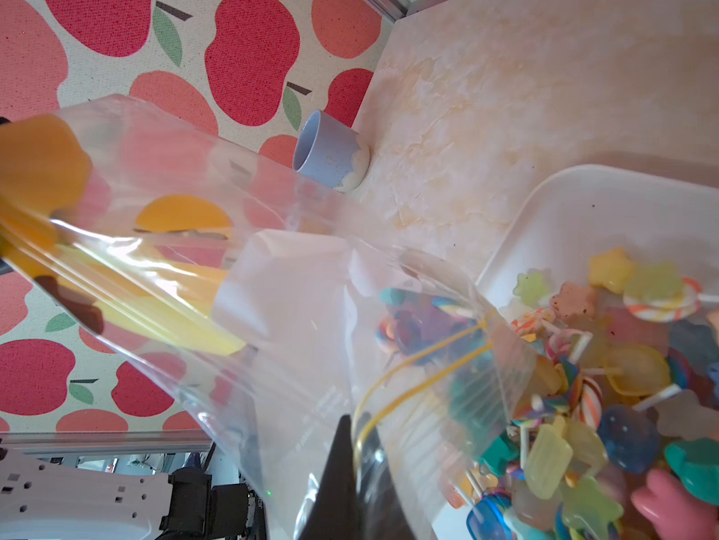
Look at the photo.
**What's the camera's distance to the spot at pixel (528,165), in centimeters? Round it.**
It's about 24 cm away.

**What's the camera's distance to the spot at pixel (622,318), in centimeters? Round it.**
It's about 16 cm away.

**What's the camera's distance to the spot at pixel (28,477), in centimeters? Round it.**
It's about 29 cm away.

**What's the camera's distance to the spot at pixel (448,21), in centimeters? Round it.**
It's about 38 cm away.

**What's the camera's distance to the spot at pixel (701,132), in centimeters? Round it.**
It's about 16 cm away.

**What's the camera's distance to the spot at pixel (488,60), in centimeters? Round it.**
It's about 31 cm away.

